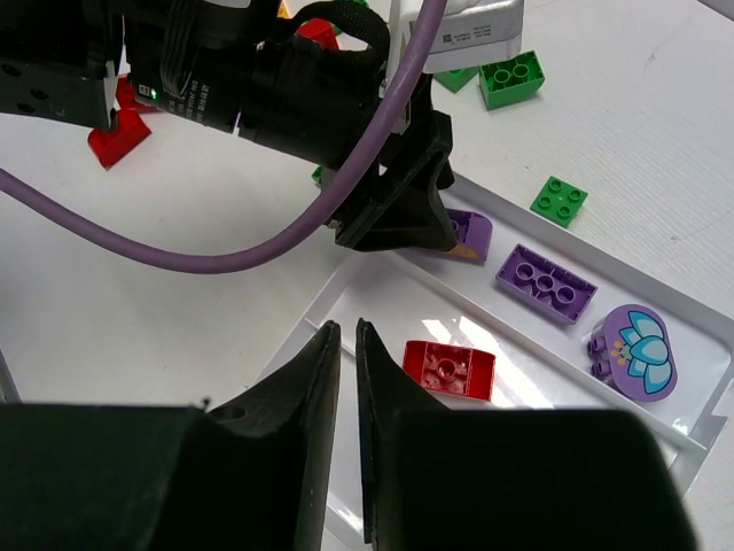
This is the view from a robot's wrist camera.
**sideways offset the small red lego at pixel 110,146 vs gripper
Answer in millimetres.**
Maybe 261 mm left.

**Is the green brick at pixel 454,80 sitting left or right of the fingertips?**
From what I can see, right.

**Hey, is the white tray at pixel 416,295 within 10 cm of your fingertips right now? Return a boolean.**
false

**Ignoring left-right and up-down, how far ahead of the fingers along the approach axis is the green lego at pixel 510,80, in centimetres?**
29.9 cm ahead.

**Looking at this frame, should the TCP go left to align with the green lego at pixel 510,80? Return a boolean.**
false

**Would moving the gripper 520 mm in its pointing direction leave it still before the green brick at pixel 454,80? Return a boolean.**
false

